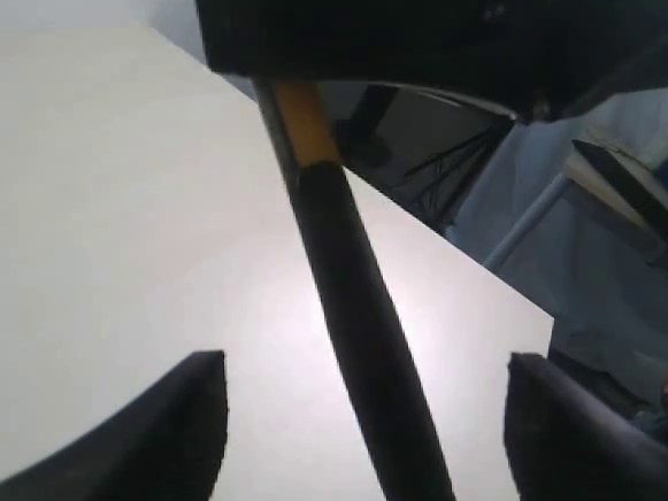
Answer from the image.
Tell the distance of the fingers tips to the hammer at (x=356, y=311).
[a] 0.061 m [b] 0.033 m
Answer: b
